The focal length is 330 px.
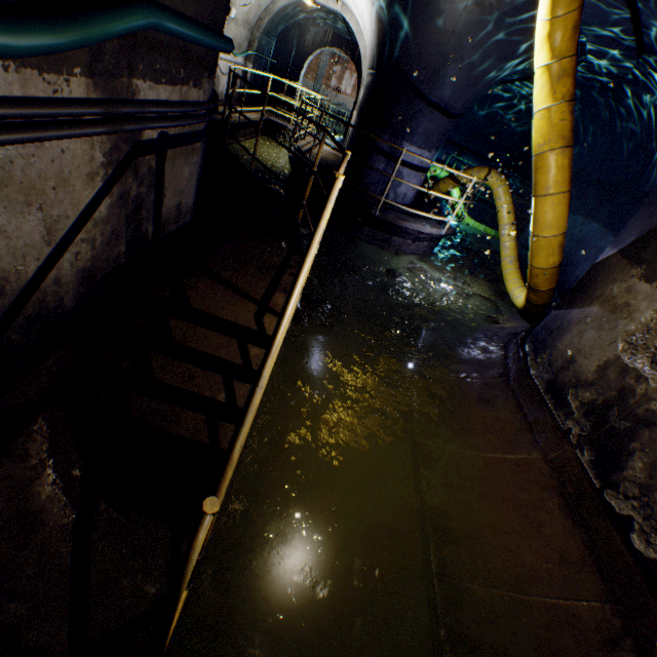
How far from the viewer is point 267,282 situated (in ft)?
10.6

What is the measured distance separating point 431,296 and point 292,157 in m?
4.90

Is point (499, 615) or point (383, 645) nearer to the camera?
point (383, 645)

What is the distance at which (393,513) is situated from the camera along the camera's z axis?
2.90 meters

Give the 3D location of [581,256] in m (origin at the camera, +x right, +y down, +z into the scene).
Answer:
(6.42, -1.83, 8.33)

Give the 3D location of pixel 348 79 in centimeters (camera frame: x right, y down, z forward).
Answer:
(180, -2239, 2955)

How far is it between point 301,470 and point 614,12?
23.4ft

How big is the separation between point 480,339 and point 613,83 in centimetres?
687

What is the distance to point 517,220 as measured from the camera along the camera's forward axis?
579 inches

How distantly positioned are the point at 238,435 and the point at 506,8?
7.58 metres

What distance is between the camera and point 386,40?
664cm

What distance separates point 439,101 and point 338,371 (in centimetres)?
640

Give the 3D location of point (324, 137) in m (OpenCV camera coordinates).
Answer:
(-0.05, -2.45, 4.21)

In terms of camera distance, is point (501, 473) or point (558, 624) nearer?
point (558, 624)

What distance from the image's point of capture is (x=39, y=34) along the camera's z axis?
4.15 feet

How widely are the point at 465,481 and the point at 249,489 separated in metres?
2.09

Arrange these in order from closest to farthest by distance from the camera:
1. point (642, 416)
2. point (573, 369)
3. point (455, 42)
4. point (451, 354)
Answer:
1. point (642, 416)
2. point (573, 369)
3. point (451, 354)
4. point (455, 42)

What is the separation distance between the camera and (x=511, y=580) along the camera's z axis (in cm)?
260

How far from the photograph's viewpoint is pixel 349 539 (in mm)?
2605

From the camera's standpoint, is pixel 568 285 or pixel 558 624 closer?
pixel 558 624

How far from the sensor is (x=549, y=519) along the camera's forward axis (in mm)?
2955

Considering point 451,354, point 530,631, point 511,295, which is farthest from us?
point 511,295

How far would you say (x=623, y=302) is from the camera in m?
3.39
